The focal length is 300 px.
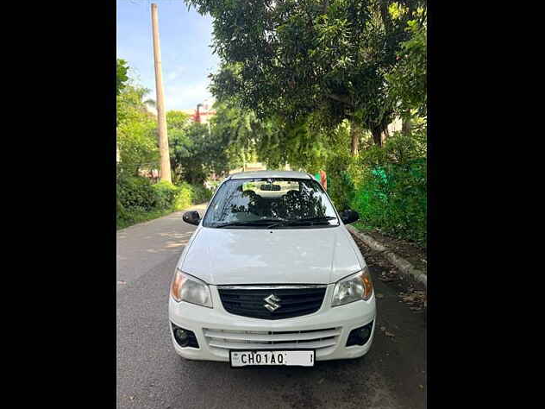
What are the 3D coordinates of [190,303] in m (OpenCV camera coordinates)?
(-0.57, 0.69, 2.05)

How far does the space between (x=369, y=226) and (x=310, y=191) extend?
175 inches

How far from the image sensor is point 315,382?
7.01 feet

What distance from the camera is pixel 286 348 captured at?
1.94m

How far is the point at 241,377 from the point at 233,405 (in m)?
0.27

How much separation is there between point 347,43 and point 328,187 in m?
6.09

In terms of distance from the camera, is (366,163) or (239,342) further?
(366,163)

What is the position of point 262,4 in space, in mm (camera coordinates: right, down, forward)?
(-213, -4288, 6371)

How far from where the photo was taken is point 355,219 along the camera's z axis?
322 centimetres

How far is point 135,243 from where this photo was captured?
723 cm

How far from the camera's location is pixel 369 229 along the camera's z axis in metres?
7.13

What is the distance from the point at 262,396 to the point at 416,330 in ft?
5.61

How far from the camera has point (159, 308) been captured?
11.5ft

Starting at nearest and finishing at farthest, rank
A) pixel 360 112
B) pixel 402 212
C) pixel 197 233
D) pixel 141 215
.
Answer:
pixel 197 233, pixel 402 212, pixel 360 112, pixel 141 215

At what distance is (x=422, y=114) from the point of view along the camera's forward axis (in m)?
3.14

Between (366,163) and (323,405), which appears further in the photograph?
(366,163)

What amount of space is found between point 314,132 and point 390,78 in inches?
256

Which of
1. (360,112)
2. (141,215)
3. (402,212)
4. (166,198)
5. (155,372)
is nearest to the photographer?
(155,372)

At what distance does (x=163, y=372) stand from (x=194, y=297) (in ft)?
2.55

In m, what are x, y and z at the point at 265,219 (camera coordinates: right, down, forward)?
(-0.07, 0.15, 2.85)

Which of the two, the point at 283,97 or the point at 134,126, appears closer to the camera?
the point at 283,97

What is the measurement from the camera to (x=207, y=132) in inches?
828

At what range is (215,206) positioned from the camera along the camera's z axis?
3195mm
